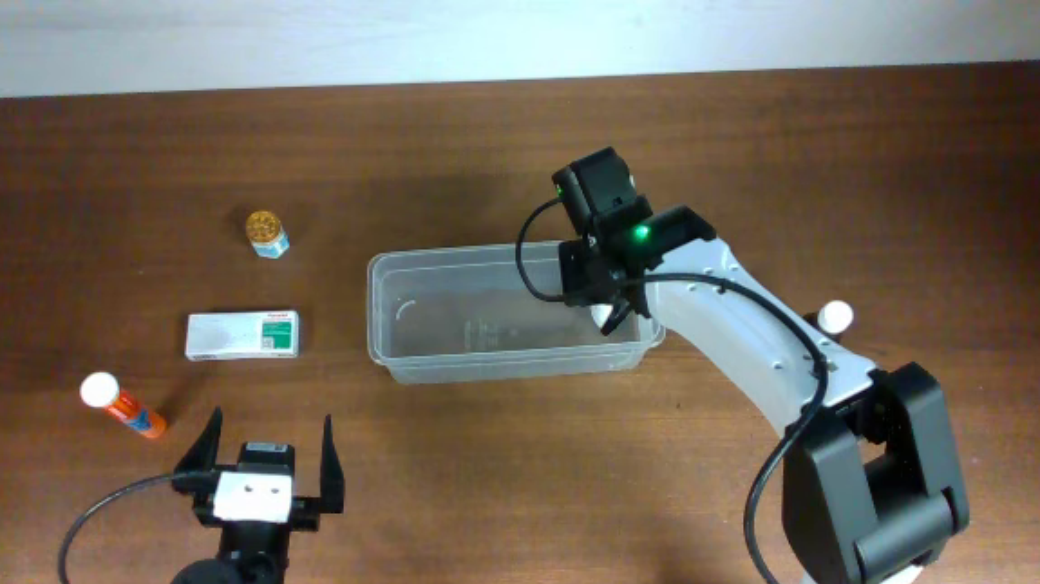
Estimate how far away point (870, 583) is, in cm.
48.8
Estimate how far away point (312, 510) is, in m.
0.698
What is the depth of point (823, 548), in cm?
49.2
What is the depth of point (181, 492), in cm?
71.0
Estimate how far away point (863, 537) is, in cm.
48.1
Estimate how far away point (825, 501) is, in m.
0.463
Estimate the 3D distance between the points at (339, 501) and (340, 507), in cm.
1.7
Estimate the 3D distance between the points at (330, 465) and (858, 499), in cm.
43.6
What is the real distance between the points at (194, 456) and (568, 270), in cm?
38.1
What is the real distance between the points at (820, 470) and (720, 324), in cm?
12.8
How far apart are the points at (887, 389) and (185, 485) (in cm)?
54.3
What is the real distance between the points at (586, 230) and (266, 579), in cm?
39.3
